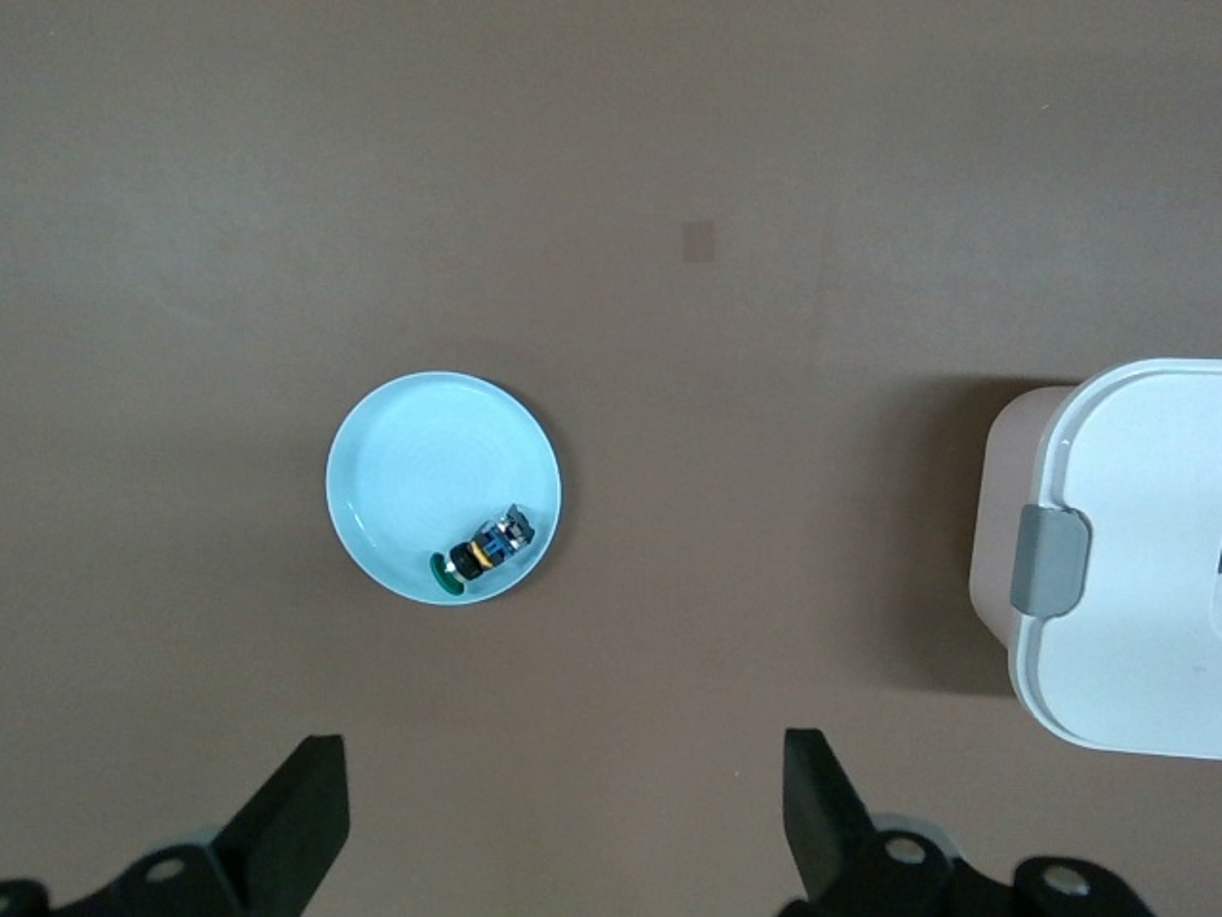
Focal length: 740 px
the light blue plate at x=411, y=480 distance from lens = 60.0 cm.
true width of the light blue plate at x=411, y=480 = 18.8 cm.
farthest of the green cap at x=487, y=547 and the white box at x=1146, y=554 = The green cap.
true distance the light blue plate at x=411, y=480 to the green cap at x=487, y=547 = 8.8 cm.
